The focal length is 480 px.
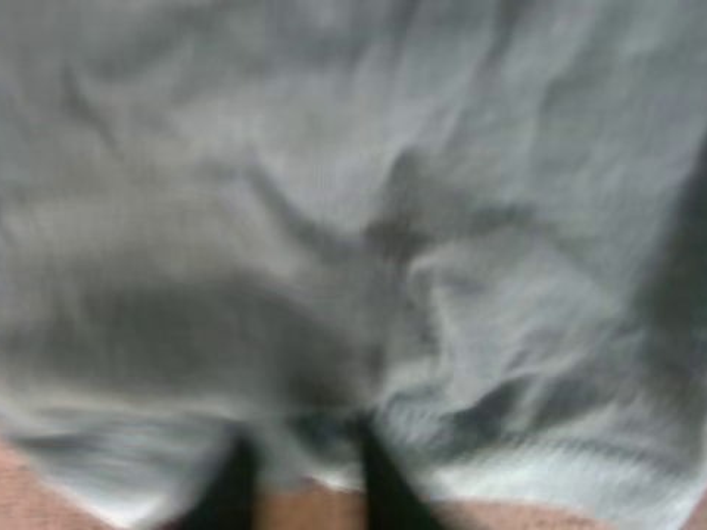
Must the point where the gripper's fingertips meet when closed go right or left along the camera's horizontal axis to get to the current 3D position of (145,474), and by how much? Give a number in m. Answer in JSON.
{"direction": "left", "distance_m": 0.034}

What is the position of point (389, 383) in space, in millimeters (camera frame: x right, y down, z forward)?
(7, 23, 95)

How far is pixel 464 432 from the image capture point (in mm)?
103

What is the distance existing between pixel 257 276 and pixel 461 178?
0.134 ft

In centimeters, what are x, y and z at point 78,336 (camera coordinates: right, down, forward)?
(-5.0, 1.3, 8.2)

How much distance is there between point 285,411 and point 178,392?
0.068ft

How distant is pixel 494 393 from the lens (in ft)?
0.333

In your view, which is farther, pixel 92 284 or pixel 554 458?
pixel 554 458

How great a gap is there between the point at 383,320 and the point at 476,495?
0.050 metres

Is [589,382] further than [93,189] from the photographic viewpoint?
Yes

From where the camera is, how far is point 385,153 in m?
0.083

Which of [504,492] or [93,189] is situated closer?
[93,189]

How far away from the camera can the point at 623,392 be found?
0.347 feet

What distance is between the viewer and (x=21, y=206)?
7.4 cm

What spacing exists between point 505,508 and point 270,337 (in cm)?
7.2

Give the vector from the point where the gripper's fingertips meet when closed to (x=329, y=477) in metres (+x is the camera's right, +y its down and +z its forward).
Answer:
(0.004, 0.011, 0.006)

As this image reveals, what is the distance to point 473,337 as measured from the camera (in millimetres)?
95

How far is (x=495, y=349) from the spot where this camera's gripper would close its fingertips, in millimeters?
41

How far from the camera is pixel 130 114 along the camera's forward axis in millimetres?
73

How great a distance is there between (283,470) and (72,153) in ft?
0.240

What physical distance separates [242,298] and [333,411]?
0.030 metres

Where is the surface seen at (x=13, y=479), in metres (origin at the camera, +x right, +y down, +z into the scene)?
(-0.069, 0.043, 0.090)

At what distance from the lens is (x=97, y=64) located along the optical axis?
0.069 meters

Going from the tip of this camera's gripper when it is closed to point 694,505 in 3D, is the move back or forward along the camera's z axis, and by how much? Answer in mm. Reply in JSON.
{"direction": "forward", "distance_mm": 25}

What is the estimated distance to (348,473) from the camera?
3.92 inches
